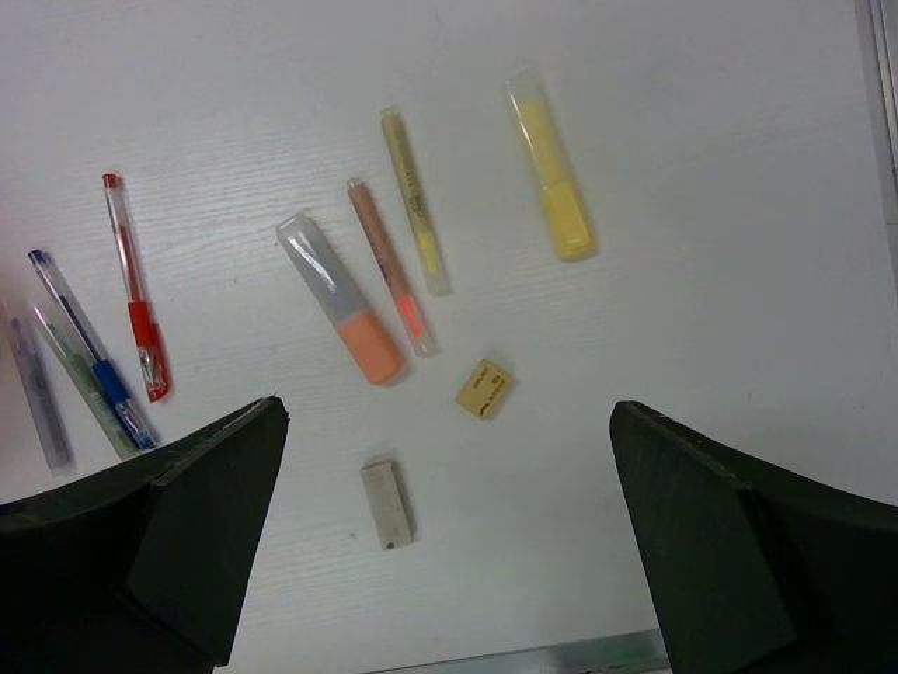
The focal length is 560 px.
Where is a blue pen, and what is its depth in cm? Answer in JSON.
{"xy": [117, 393], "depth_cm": 35.2}
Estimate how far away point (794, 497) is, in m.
0.079
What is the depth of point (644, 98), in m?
0.346
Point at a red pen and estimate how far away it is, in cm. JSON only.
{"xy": [148, 340], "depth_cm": 35.3}
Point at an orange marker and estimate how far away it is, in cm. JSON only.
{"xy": [369, 343], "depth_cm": 34.2}
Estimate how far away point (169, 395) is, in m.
0.358
